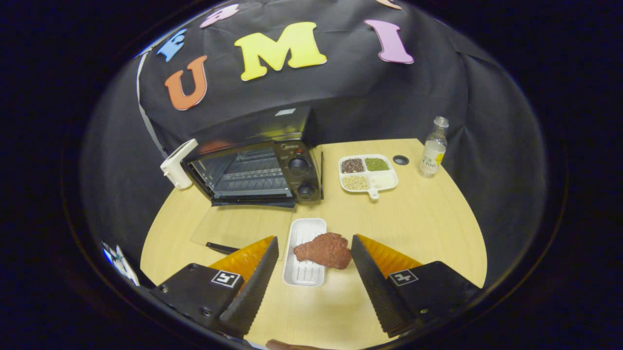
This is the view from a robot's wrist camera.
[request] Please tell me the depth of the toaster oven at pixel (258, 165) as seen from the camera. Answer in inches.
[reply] It's about 19.1 inches away.
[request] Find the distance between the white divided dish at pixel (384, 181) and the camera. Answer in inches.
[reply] Somewhere near 15.2 inches.
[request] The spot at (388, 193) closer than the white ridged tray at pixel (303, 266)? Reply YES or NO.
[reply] NO
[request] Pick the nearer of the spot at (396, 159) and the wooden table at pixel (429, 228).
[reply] The wooden table at pixel (429, 228), I think.
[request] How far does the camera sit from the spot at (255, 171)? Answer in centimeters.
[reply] Estimated at 46.1 centimeters.
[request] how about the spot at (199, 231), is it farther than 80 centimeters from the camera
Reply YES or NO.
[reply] NO
